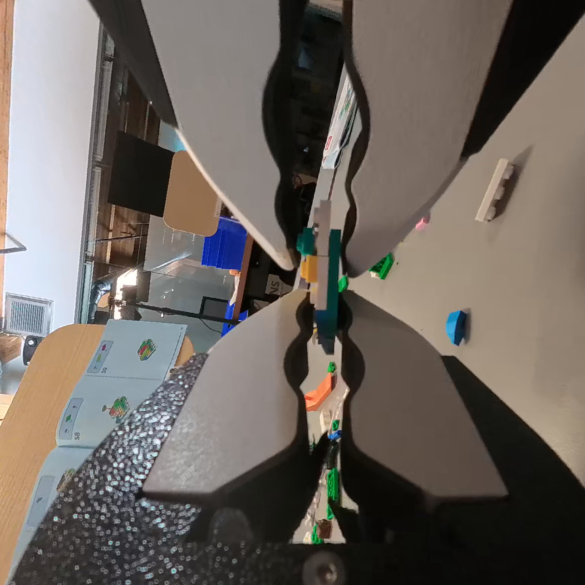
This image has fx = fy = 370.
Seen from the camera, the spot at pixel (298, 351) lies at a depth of 10.2 centimetres.
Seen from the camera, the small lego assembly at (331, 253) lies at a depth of 10.9 centimetres.
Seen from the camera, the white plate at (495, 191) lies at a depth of 14.3 centimetres.
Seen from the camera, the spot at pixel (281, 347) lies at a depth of 9.7 centimetres.
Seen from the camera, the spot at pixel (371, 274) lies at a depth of 27.5 centimetres.
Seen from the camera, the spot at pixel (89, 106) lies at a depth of 367.0 centimetres.
